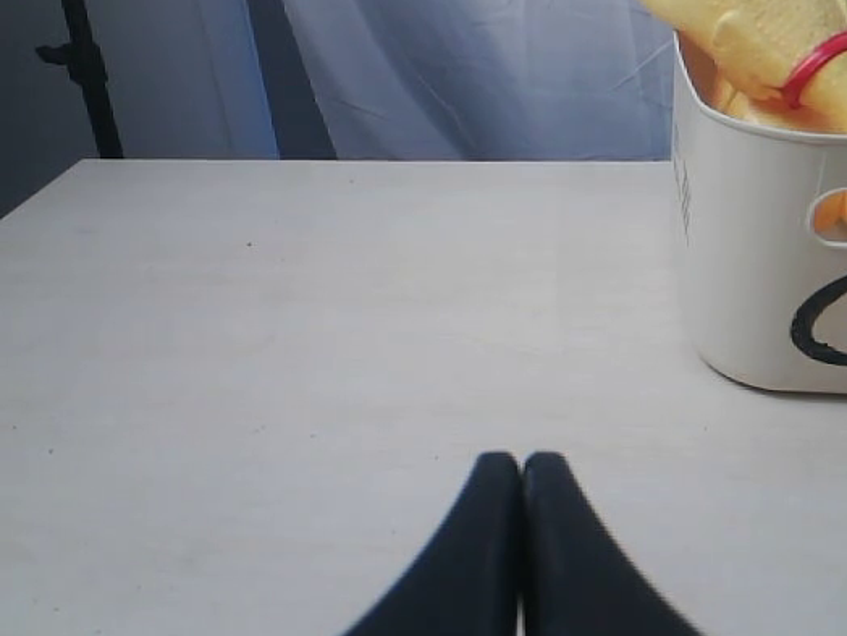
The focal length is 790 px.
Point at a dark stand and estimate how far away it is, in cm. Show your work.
Pixel: (81, 57)
Edge pixels: (46, 61), (99, 47)
Size in the image = sqrt((99 - 46)**2 + (61 - 47)**2) = 55 px
Actual size ~ 5.7 cm
Distance = focal length * actual size / size in the image = 790 * 5.7 / 55 = 81.9 cm
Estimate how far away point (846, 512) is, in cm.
35.6
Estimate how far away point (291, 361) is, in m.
0.47
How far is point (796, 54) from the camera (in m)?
0.45
